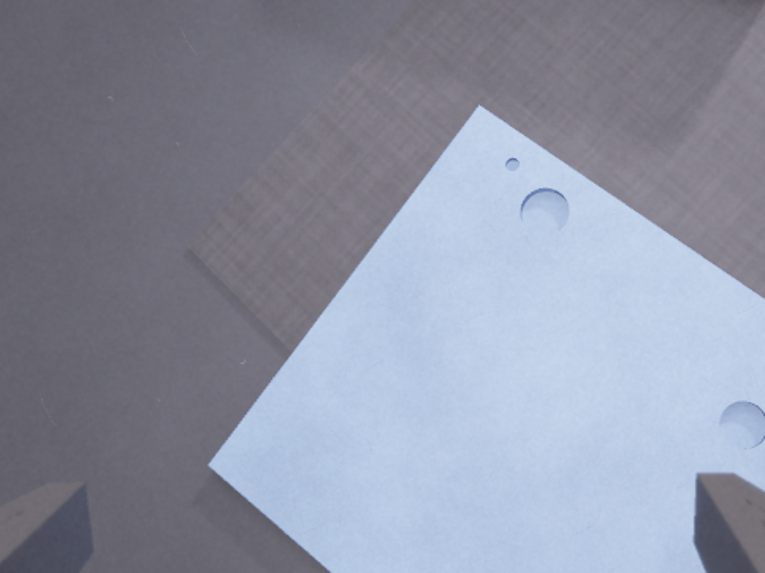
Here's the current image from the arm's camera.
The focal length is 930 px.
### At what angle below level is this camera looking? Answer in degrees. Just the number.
72

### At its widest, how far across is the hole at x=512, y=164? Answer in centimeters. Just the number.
0.5

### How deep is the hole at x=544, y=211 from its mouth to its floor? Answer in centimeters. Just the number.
0.5

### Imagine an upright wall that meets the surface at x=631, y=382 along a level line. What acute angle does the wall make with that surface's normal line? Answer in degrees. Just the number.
0

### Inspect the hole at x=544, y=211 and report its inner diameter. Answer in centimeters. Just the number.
1.8

